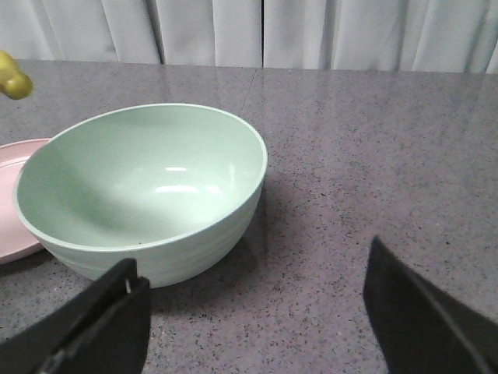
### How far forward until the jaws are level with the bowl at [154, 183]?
27.8 cm.

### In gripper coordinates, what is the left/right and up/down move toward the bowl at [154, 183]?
10.2 cm to the left and 7.6 cm down.

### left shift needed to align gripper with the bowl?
Yes.

